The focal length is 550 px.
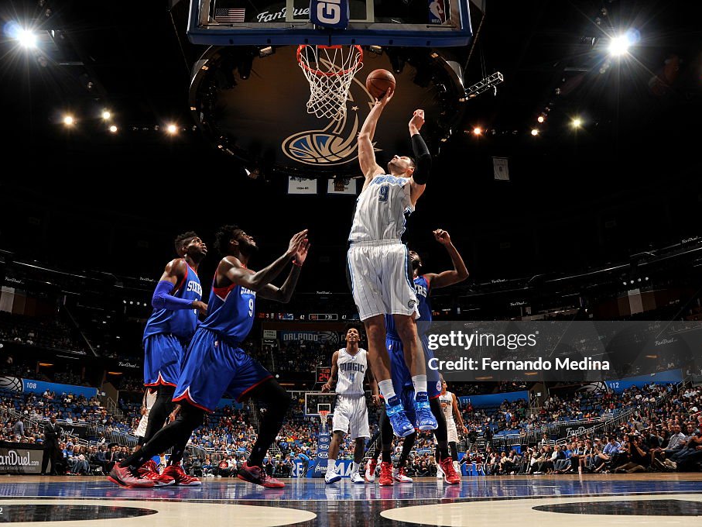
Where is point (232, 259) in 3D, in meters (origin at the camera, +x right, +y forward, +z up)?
(-0.82, 3.84, 0.03)

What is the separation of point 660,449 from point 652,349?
1094 centimetres

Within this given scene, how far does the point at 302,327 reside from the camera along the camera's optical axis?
29543 millimetres

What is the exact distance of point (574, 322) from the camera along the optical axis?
77.0 ft

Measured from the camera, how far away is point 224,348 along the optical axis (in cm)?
380

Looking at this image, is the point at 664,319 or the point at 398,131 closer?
the point at 398,131

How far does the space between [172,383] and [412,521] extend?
323 cm

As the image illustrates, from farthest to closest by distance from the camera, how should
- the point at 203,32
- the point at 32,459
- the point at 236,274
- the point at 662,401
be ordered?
the point at 662,401
the point at 32,459
the point at 203,32
the point at 236,274

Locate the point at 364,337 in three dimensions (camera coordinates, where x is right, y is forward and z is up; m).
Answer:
(0.62, 26.47, -3.53)

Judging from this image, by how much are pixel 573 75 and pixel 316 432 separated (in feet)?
50.4

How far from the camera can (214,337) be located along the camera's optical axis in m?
3.80

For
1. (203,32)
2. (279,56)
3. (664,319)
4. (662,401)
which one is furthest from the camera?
(664,319)

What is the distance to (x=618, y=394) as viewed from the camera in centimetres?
1987

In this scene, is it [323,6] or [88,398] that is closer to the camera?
[323,6]

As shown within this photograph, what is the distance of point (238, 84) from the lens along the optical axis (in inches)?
311

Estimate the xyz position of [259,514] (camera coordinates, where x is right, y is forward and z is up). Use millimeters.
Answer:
(-338, 2038, -924)

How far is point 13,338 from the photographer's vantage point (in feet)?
70.9

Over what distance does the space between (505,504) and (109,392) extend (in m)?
26.2

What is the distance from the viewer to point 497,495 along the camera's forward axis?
305 cm

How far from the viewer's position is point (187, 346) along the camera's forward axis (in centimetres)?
515

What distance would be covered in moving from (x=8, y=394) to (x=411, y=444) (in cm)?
1933

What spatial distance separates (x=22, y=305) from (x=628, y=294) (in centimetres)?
2707

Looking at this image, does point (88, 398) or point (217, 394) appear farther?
point (88, 398)
